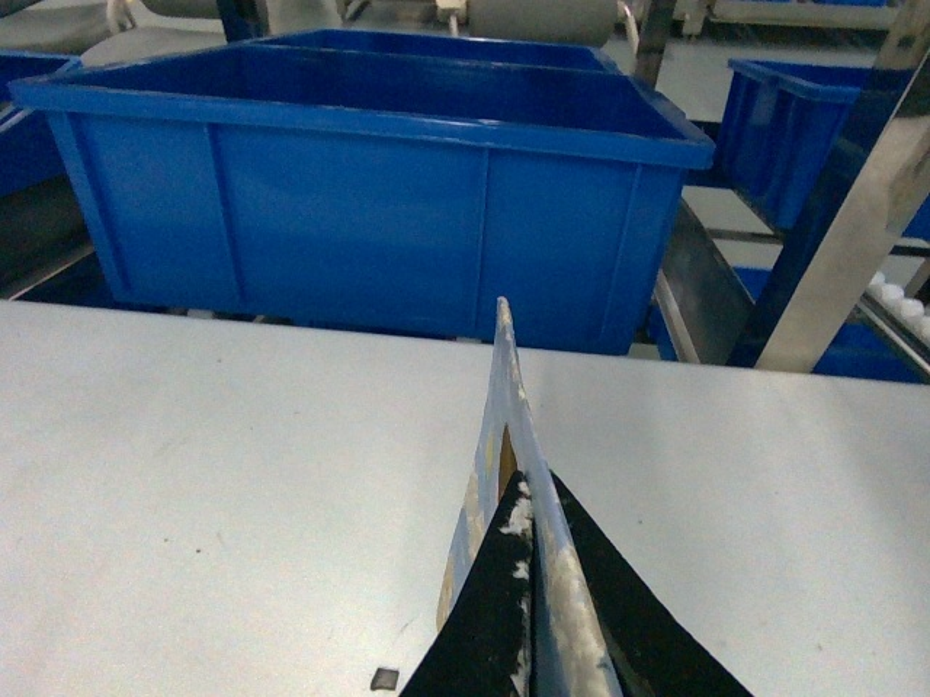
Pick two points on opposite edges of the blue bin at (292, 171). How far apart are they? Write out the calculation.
Actual size ~ 43.6 cm
Edge pixels: (59, 149), (676, 209)
Apparent size = sqrt((676 - 59)**2 + (209 - 149)**2) = 620 px
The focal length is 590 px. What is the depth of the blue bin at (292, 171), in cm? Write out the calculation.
Distance = focal length * actual size / apparent size = 590 * 43.6 / 620 = 41.5 cm
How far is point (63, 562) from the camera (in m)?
0.273
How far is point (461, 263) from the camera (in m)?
0.428
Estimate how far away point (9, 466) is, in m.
0.311
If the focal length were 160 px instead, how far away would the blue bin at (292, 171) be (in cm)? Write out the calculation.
Distance = focal length * actual size / apparent size = 160 * 43.6 / 620 = 11.3 cm
